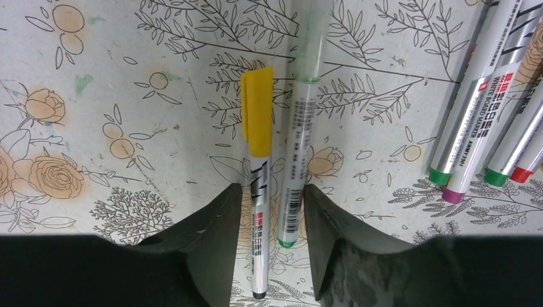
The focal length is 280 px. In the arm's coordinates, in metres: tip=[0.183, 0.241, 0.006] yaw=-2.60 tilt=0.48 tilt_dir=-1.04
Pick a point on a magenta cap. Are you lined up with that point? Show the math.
Magenta cap: pixel (451, 196)
Spot straight below the gripper: (272, 190)
Offset right in the image ≈ 0.094 m
Offset up in the image ≈ -0.002 m
Image right, in the arm's axes = (cos(yaw), sin(yaw)) = (cos(-2.60), sin(-2.60)) = (-0.857, -0.516)
Image up, in the arm's axes = (-sin(yaw), cos(yaw)) = (0.516, -0.857)
Move = offset right * image right + offset up * image up = 0.094 * (-0.857, -0.516) + (-0.002) * (0.516, -0.857) = (-0.082, -0.047) m
New position = tip + move = (0.183, 0.241) + (-0.082, -0.047) = (0.101, 0.194) m
Distance to move = sqrt((-0.082)^2 + (-0.047)^2) = 0.095 m
Lined up (within 0.02 m)? 0.095 >= 0.02, so no
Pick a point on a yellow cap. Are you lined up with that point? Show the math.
Yellow cap: pixel (257, 79)
Spot straight below the gripper: (272, 190)
Offset right in the image ≈ -0.006 m
Offset up in the image ≈ 0.058 m
Image right, in the arm's axes = (cos(yaw), sin(yaw)) = (cos(-2.60), sin(-2.60)) = (-0.857, -0.516)
Image up, in the arm's axes = (-sin(yaw), cos(yaw)) = (0.516, -0.857)
Move = offset right * image right + offset up * image up = -0.006 * (-0.857, -0.516) + 0.058 * (0.516, -0.857) = (0.035, -0.047) m
New position = tip + move = (0.183, 0.241) + (0.035, -0.047) = (0.218, 0.194) m
Distance to move = sqrt(0.035^2 + (-0.047)^2) = 0.059 m
Lined up (within 0.02 m)? 0.059 >= 0.02, so no
